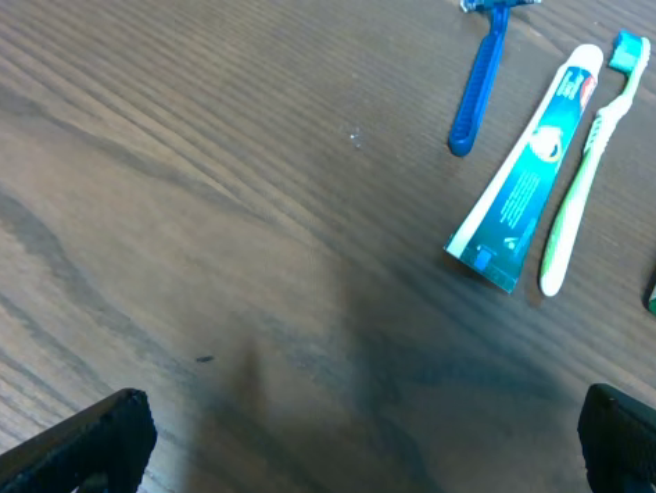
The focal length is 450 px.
Question: Side of the brush at (631, 56) with respect to the end effector: left or right?
Answer: right

Question: Side of the blue razor at (473, 103) with respect to the end effector: left or right?
Answer: right

Question: Still short of the brush at (631, 56) after the jaws advance 20 inches straight ahead? Answer yes or no.
Answer: No

Question: What's the forward offset of the blue razor at (473, 103) from the fingertips along the tool axis? [inches] Number only.
Answer: 6.5

